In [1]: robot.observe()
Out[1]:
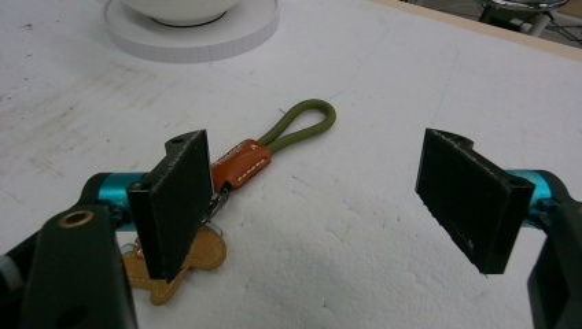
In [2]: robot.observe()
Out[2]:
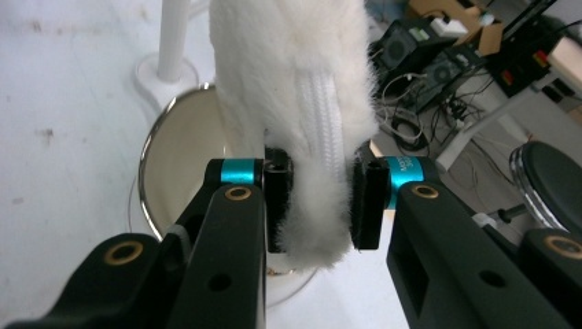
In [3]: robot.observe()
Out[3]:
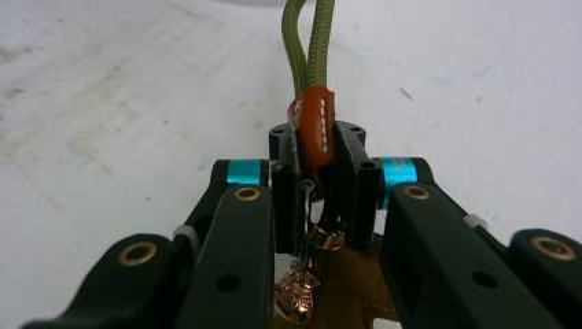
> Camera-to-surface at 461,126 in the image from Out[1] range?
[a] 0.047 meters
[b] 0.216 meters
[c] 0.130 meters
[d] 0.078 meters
b
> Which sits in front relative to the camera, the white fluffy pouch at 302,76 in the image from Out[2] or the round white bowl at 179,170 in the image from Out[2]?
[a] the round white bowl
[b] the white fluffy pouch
b
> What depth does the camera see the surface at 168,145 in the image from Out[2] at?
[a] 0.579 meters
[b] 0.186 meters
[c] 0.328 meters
b
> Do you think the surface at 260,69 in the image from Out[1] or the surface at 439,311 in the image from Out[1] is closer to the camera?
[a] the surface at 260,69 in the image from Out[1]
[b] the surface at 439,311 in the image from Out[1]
b
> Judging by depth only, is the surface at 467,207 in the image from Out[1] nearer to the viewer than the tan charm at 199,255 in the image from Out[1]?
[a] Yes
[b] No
a
